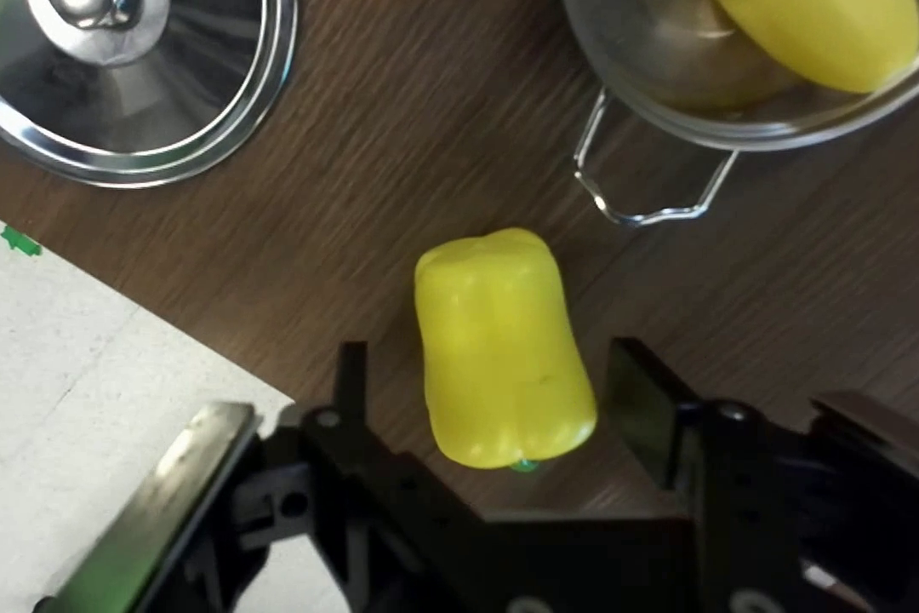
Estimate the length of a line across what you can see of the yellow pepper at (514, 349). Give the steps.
Physical span: about 4.3 cm
Edge pixels: (423, 370), (573, 337)
Span in the image = sqrt((573 - 423)^2 + (370 - 337)^2) = 154 px
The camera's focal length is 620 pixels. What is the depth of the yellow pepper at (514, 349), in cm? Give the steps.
Depth = focal length * physical span / span in the image = 620 * 4.3 / 154 = 17.3 cm
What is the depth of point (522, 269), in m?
0.168
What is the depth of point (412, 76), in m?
0.171
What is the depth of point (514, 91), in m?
0.173
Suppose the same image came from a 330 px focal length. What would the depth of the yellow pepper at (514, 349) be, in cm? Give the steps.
Depth = focal length * physical span / span in the image = 330 * 4.3 / 154 = 9.2 cm
